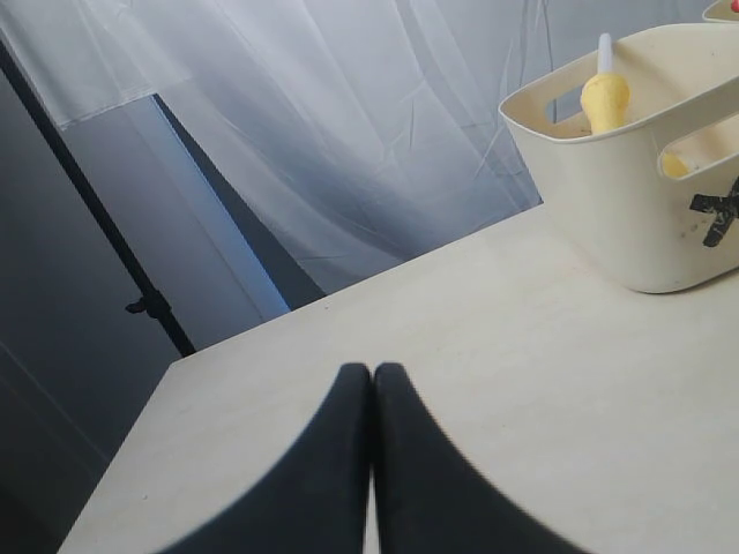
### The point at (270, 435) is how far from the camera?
approx. 20.4 inches

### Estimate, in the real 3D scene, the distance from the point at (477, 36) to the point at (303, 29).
approx. 9.0 inches

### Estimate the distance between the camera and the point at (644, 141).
approx. 14.8 inches

